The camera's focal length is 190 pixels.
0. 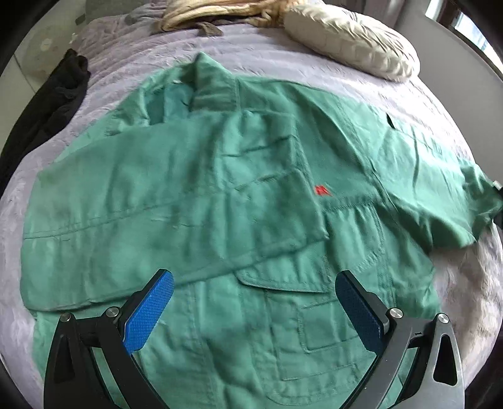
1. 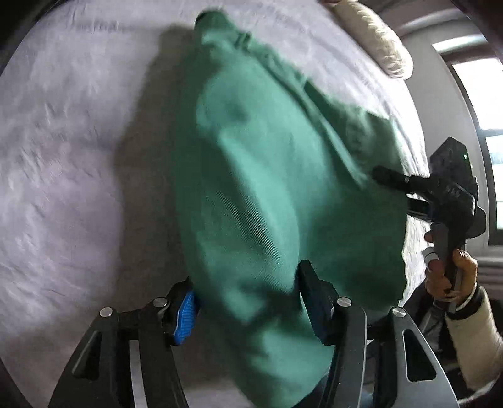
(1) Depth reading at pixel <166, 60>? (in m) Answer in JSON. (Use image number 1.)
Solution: {"answer_m": 0.124}
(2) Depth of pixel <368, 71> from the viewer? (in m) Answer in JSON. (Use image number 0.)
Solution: {"answer_m": 0.267}
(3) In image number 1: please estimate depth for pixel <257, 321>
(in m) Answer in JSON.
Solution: {"answer_m": 0.103}
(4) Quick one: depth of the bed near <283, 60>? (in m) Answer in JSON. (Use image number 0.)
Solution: {"answer_m": 0.259}
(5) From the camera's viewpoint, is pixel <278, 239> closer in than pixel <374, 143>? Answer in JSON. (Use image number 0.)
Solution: {"answer": true}
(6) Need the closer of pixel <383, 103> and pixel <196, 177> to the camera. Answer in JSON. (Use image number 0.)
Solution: {"answer": "pixel <196, 177>"}
